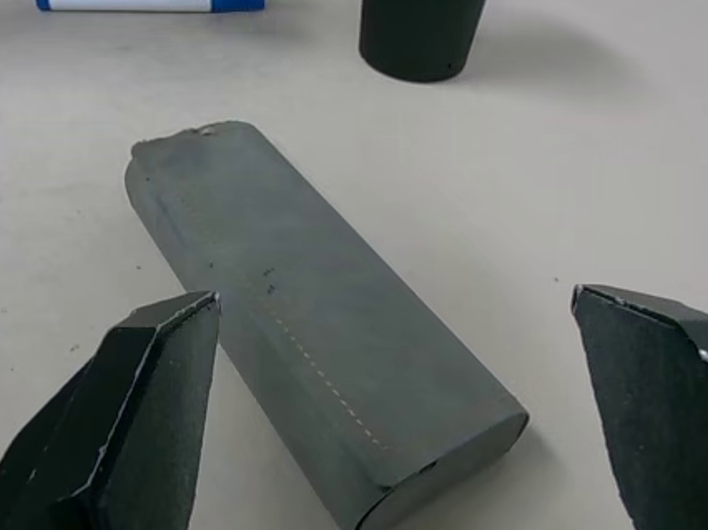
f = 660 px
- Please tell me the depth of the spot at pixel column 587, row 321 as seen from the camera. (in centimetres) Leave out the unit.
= 10.3
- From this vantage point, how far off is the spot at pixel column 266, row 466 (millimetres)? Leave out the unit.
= 180
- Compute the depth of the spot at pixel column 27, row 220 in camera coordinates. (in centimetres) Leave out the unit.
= 23.3
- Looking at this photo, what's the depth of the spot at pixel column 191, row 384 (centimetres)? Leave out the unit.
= 9.0
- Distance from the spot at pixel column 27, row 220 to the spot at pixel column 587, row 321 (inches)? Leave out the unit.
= 8.0
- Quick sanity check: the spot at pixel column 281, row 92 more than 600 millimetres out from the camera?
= No.
